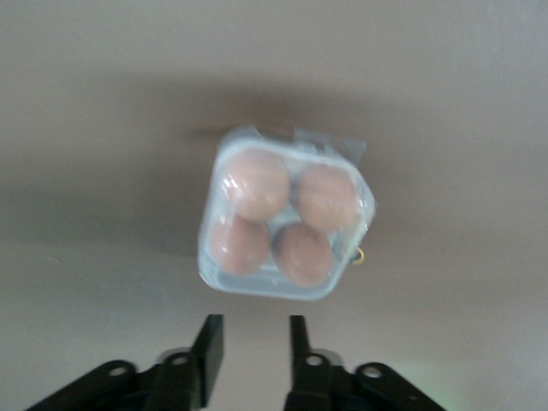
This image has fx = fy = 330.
Operator: sideways and vertical correction to aim the gripper at the box at column 283, row 222?
Robot: Right 1.5 cm, then up 4.6 cm.
Operator: what's the forward distance to the box at column 283, row 222 from the fingertips along the gripper's pointing direction
Robot: 8.3 cm.
